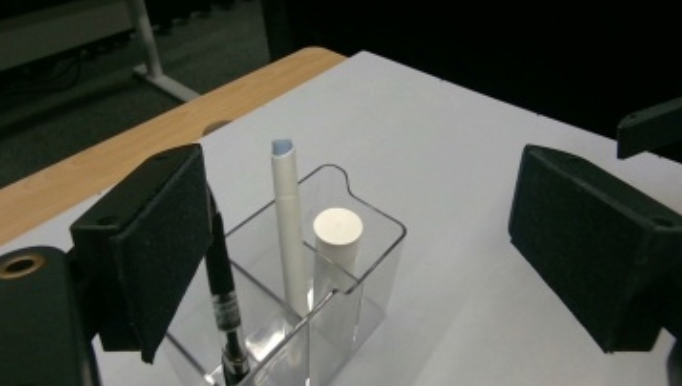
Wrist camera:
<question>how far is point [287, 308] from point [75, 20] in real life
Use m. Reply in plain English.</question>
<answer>Straight-line distance, point [75, 20] to point [287, 308]: 1.85 metres.</answer>
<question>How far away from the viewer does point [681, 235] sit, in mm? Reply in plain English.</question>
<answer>In this image, the depth of point [681, 235] is roughly 68 millimetres.</answer>
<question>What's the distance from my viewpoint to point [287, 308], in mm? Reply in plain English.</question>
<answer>Along the camera's viewing axis, point [287, 308] is 190 millimetres out.</answer>
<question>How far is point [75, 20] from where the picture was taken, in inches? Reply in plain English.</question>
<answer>From the lens, point [75, 20] is about 62 inches away.</answer>
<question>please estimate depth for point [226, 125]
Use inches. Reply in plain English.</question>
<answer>From the viewpoint of this photo, point [226, 125] is 18 inches away.</answer>
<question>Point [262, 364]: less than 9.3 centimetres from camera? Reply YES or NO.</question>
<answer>NO.</answer>
